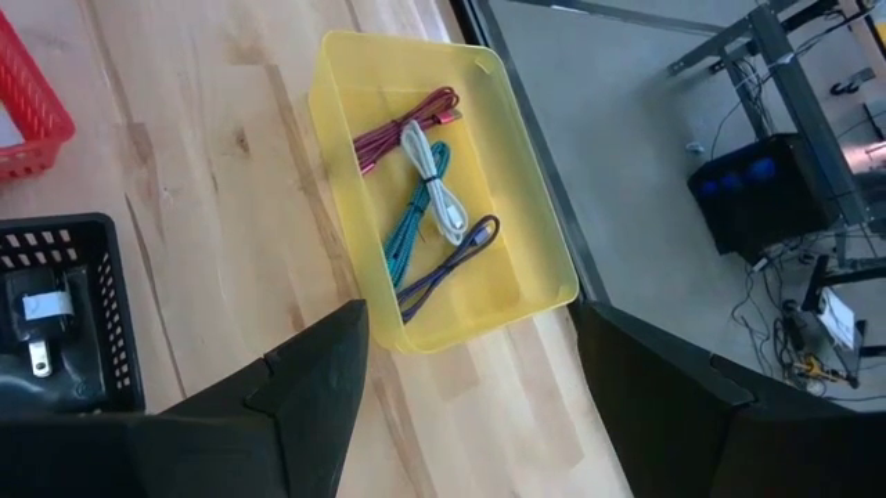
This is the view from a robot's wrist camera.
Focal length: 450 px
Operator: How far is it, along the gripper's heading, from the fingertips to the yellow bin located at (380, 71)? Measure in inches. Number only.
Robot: 13
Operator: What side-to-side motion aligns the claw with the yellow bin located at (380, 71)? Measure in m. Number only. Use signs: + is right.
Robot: -0.07
